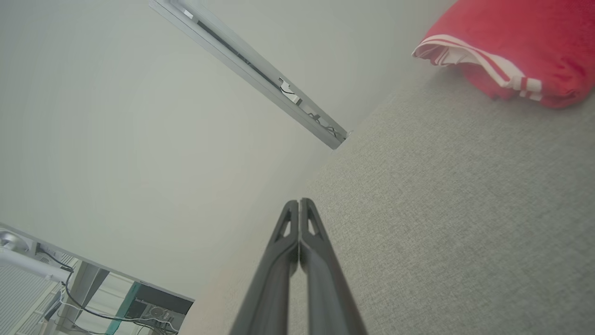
Q: How much distance separates the camera from the garment, in cm?
A: 17.8
Q: Distance of the spot at <155, 224> from the lens, in cm?
A: 83.9
Q: Find the depth of the spot at <169, 80>. Report lengths in cm.
A: 61.2
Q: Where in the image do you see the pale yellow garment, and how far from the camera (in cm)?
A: No pale yellow garment in view
